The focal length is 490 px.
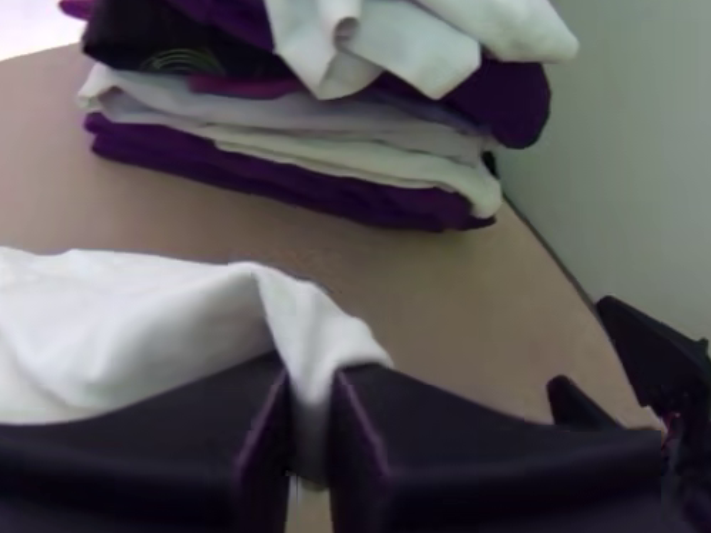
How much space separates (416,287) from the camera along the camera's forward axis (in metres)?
0.399

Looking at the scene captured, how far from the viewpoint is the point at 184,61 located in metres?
0.277

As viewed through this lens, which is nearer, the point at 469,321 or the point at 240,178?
the point at 240,178

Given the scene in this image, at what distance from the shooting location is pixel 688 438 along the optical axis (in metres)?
0.220

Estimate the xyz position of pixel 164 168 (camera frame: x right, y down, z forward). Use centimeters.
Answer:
(-14.1, -7.1, 33.9)

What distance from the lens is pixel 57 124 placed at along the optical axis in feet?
1.048

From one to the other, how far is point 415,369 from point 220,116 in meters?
0.225

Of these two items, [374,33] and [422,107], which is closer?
[374,33]

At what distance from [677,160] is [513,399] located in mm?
1295

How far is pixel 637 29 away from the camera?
1.221 m

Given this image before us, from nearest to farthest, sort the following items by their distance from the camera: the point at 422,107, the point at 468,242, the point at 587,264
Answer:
1. the point at 422,107
2. the point at 468,242
3. the point at 587,264

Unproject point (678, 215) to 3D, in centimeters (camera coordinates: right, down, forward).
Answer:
(102.3, -13.7, 129.9)

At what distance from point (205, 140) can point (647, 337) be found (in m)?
0.309

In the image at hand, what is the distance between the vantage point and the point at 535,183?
168.7 centimetres

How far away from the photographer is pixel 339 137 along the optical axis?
0.337 meters

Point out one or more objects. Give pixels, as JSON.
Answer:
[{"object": "white t-shirt", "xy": [73, 329]}]

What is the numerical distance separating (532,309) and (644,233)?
124.4 centimetres

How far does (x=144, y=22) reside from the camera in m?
0.251
